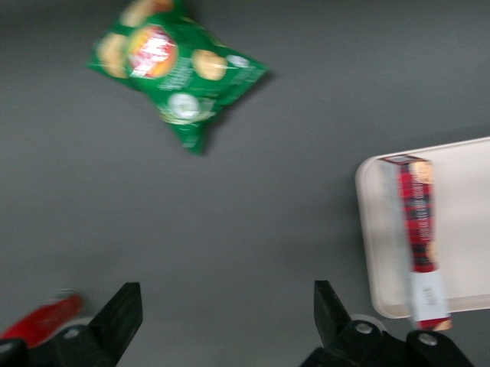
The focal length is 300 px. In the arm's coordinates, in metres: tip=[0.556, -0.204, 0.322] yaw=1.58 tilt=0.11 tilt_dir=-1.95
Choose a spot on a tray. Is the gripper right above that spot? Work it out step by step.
Tray: pixel (462, 164)
Going straight down, the gripper lands at: (258, 195)
Gap right in the picture ≈ 0.306 m
Gap up in the picture ≈ 0.048 m
Picture right, in the arm's axes = (cos(yaw), sin(yaw)) = (cos(1.58), sin(1.58)) = (-0.009, 1.000)
Picture up, in the arm's axes = (-sin(yaw), cos(yaw)) = (-1.000, -0.009)
Move = gap right × picture right + gap up × picture up = 0.306 × (-0.009, 1.000) + 0.048 × (-1.000, -0.009) = (-0.051, 0.306) m
Target = tip + move = (0.556, -0.204) + (-0.051, 0.306) = (0.505, 0.102) m
Length of the move = √((-0.051)² + 0.306²) = 0.310 m
Lined up (within 0.02 m)? 0.310 ≥ 0.02, so no
